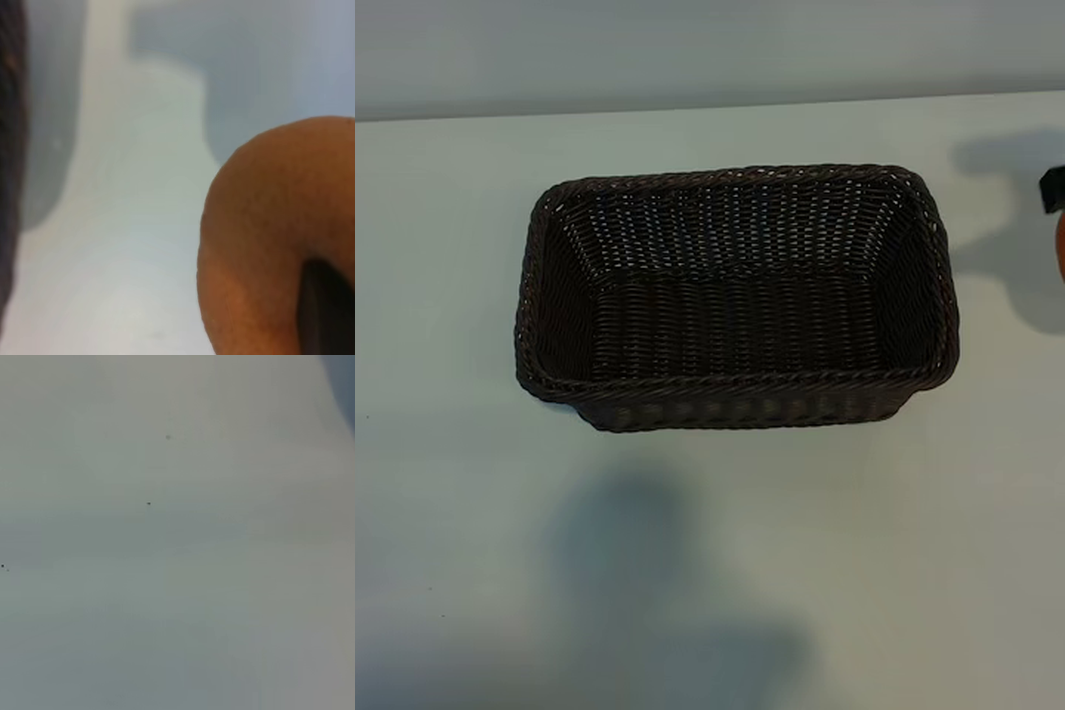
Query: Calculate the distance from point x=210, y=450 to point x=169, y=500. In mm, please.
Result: 39 mm
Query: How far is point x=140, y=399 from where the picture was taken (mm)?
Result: 374 mm
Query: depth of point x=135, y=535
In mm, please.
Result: 327 mm
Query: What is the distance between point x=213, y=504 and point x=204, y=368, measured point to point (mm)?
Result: 93 mm
